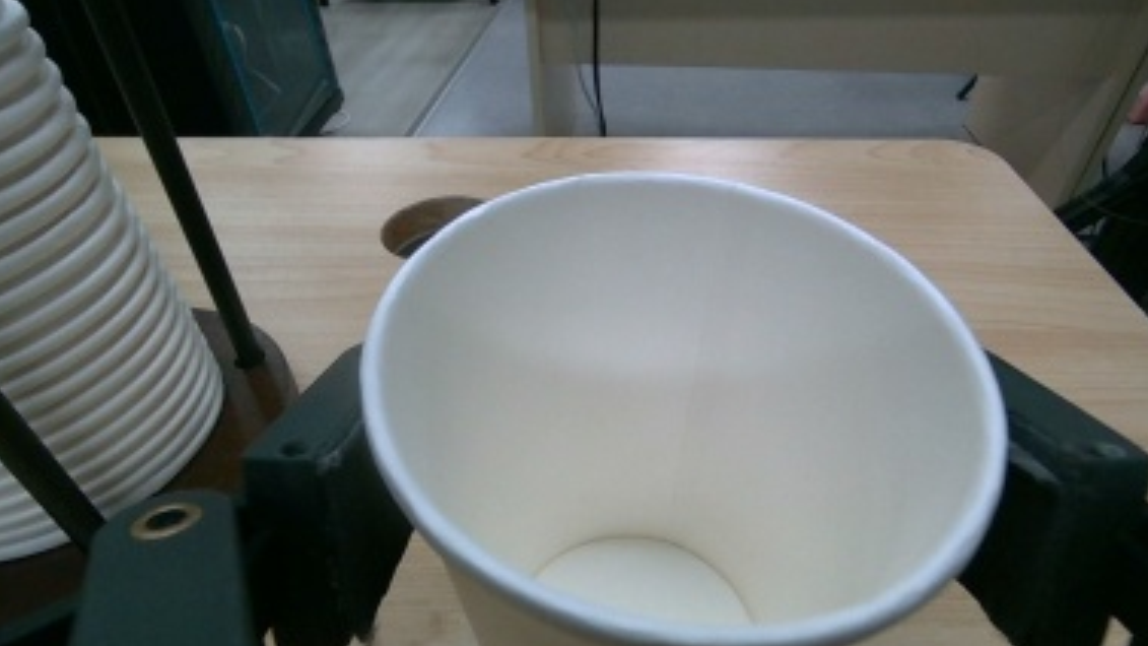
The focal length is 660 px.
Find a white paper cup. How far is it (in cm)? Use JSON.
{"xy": [683, 415], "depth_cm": 10.8}
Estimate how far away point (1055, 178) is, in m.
1.478
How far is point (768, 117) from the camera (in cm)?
194.1
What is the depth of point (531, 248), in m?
0.087
